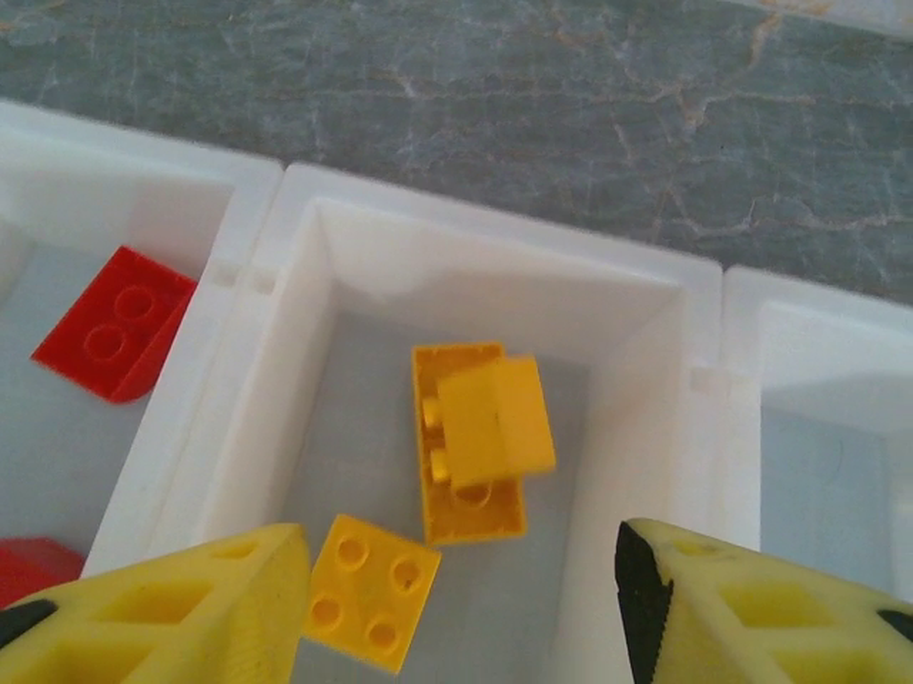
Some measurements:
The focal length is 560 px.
[request] Trimming the picture from its left side, which would disappear sooner: the small red lego at (109, 345) or the yellow brick at (373, 577)?
[reply] the small red lego
[request] From the camera's view, can you rule out the small red lego at (109, 345) being to the right of the yellow brick at (373, 577)?
[reply] yes
